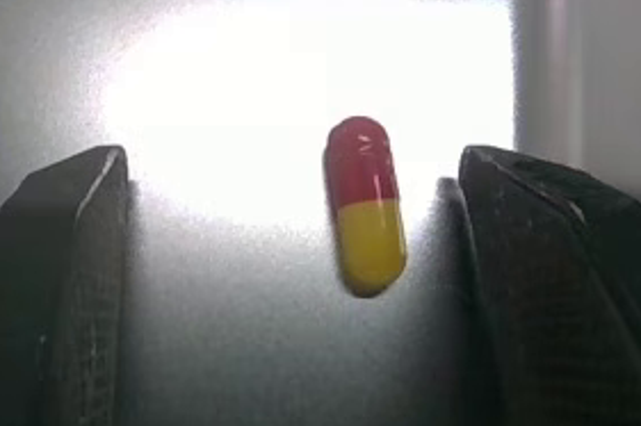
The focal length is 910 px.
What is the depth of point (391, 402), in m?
0.101
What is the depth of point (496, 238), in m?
0.087
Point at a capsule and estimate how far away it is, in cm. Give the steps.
Position in the image: (356, 158)
Endpoints: (351, 117), (380, 290)
Span in the image = sqrt((380 - 351)**2 + (290 - 117)**2) = 175 px
Real span ~ 2.1 cm
Distance = focal length * real span / span in the image = 910 * 2.1 / 175 = 10.9 cm
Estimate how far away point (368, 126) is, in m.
0.109
